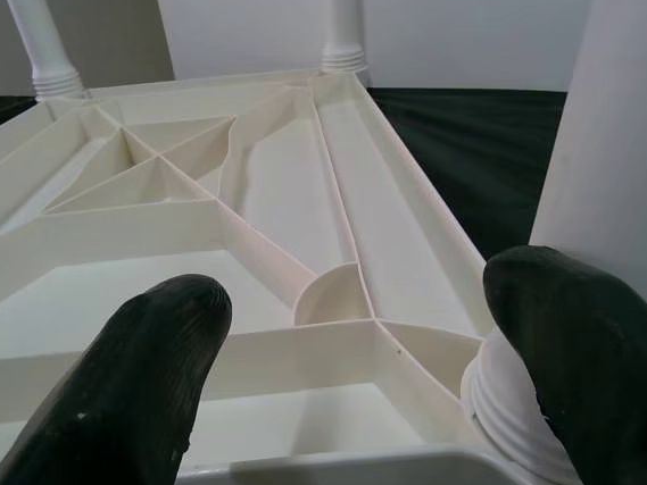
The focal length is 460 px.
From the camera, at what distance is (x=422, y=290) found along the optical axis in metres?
0.184

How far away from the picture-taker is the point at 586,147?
0.083 metres

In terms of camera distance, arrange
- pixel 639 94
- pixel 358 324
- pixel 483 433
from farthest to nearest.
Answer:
pixel 358 324
pixel 483 433
pixel 639 94

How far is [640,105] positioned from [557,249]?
0.031 meters

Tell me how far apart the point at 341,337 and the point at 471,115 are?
36.3 centimetres

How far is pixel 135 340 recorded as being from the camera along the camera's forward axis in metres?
0.068

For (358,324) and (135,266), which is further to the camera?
(135,266)

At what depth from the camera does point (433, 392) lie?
12.9 centimetres

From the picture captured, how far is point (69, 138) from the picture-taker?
36.8 centimetres

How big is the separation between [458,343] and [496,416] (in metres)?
0.040

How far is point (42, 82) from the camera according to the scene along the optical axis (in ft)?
1.559

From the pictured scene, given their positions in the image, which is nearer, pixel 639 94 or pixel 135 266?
pixel 639 94

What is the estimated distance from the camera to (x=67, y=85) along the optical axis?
0.484 metres

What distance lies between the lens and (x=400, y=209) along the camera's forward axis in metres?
0.248

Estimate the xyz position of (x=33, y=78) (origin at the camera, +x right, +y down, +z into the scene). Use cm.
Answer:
(-29.9, -16.9, 46.8)

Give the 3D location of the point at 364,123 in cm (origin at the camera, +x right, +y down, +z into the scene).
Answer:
(3.5, -10.3, 39.8)

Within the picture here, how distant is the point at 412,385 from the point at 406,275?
0.064m

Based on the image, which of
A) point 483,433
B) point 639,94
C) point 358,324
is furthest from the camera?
point 358,324

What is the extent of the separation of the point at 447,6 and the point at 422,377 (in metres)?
0.437

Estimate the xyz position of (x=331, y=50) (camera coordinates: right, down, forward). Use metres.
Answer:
(0.009, -0.211, 0.503)

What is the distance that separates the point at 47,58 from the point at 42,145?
0.650 ft

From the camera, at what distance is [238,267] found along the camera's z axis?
0.213 meters

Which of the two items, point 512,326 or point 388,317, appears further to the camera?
point 388,317
